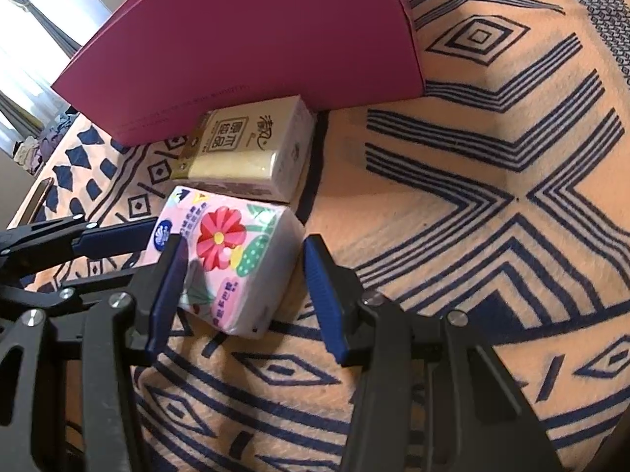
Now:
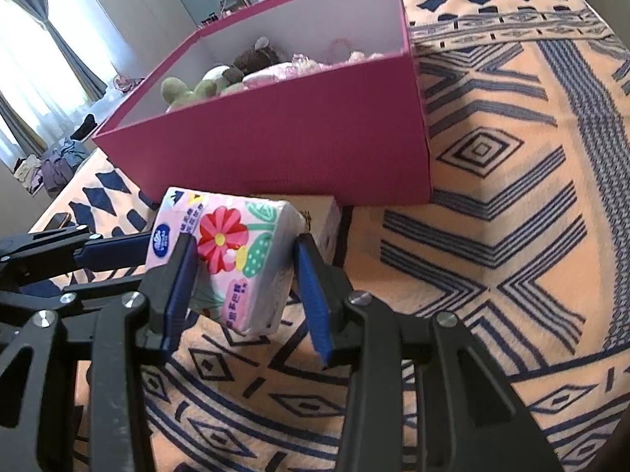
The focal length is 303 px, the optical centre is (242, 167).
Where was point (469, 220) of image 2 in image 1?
[476, 112]
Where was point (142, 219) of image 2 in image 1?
[113, 166]
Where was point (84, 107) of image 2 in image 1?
hidden
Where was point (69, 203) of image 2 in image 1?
[53, 168]
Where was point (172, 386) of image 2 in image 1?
hidden
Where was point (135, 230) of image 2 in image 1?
[106, 179]
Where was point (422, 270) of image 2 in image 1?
[422, 177]
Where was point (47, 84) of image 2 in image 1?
[36, 64]
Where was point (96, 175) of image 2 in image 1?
[78, 135]
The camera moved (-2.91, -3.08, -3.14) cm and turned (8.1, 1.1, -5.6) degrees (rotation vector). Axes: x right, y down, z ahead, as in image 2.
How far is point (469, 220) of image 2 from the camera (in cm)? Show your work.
Same point in image 1: (476, 112)
Lens distortion: too large to triangulate
Estimated depth ≈ 13.9 cm
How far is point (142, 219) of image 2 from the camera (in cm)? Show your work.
Same point in image 1: (113, 166)
Lens distortion: too large to triangulate
Estimated depth ≈ 32.1 cm
